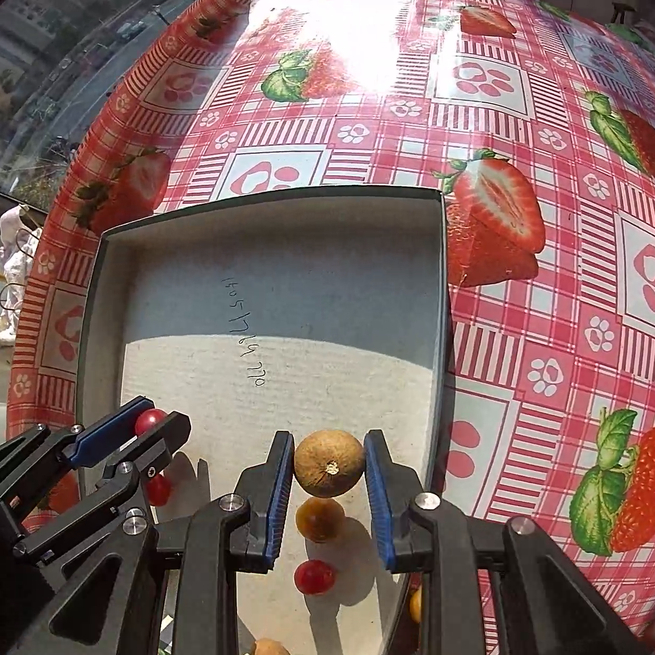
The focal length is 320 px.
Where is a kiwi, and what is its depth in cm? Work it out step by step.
Location: (330, 457)
Endpoints: (329, 429), (329, 497)
Apparent span = 497 - 429 = 68 px
Physical span ≈ 2.4 cm
Distance = focal length * physical span / apparent span = 320 * 2.4 / 68 = 11.3 cm
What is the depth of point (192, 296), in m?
0.173
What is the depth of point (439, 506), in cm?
7.5
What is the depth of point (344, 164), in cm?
16.0
